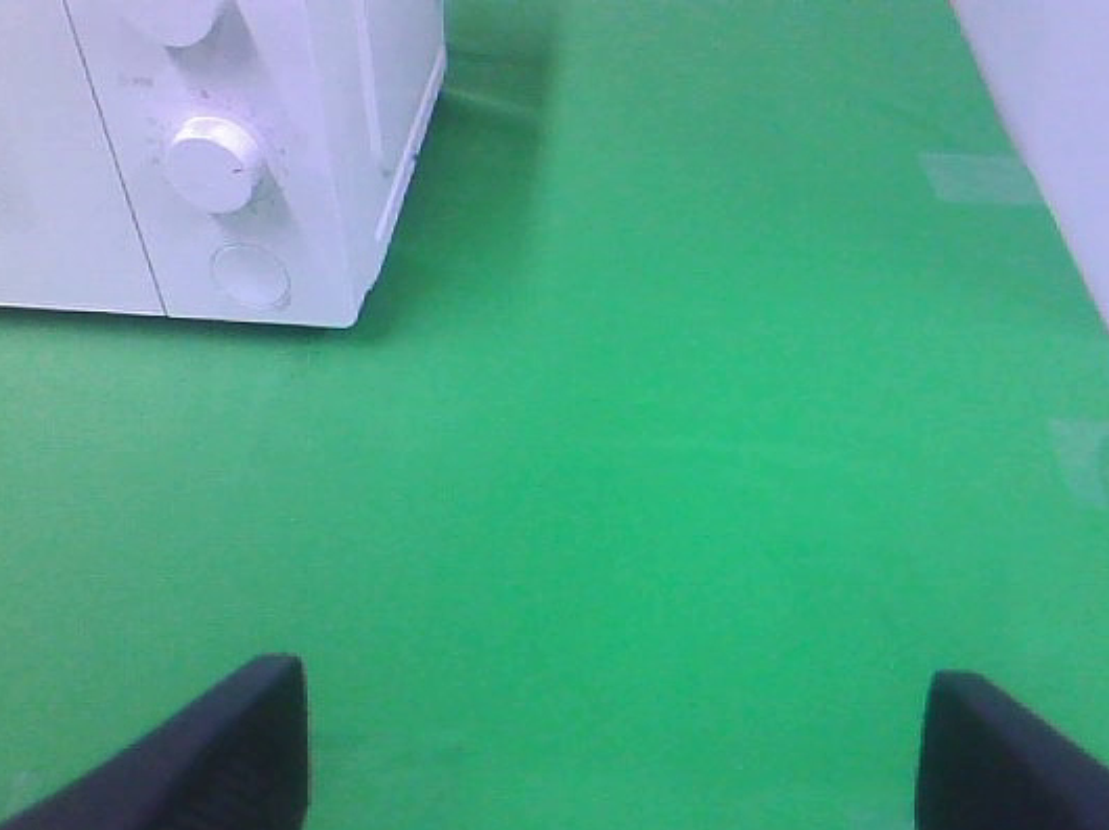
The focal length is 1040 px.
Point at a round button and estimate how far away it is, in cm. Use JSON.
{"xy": [214, 157], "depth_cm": 42.8}
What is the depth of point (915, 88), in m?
0.740
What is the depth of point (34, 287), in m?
0.497
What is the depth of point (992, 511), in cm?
47.5
